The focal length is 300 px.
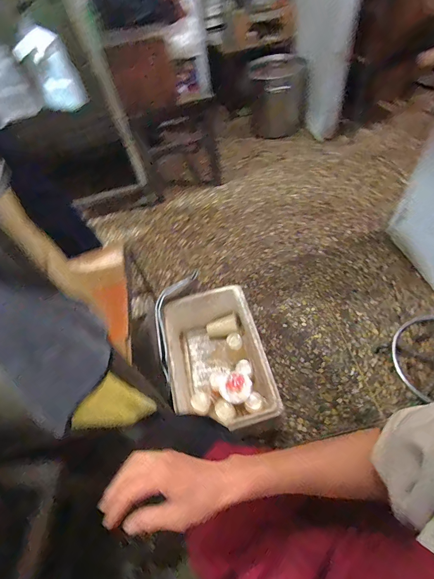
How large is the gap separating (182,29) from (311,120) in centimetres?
81.9

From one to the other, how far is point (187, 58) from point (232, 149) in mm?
534

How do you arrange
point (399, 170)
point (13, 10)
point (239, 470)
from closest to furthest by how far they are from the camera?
1. point (239, 470)
2. point (13, 10)
3. point (399, 170)

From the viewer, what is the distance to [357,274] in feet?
4.19

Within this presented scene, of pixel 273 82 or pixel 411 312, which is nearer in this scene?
pixel 411 312

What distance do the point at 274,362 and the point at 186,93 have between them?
4.284 ft

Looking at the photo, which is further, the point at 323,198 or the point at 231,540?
the point at 323,198

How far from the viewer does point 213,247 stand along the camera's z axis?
1.42 m

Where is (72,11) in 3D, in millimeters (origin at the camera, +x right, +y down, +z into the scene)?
(-507, -976, 1062)

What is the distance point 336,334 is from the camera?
1.12 m

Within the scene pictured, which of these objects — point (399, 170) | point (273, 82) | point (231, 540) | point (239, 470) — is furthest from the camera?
point (273, 82)

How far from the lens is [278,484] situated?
15.40 inches

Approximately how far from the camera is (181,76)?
1.41m

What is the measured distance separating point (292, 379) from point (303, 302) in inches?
12.35

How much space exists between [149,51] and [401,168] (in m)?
1.36

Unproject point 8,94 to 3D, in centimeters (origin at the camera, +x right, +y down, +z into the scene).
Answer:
(-83.0, -77.7, 120.6)

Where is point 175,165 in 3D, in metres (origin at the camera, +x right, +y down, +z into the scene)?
(-0.243, -0.718, 1.753)

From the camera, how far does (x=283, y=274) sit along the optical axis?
1307 millimetres

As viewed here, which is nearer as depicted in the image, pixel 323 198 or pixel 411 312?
pixel 411 312

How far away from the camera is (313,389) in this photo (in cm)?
101.9

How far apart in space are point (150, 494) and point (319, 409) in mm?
747

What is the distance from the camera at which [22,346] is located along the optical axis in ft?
1.04

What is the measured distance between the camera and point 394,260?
127.8 centimetres
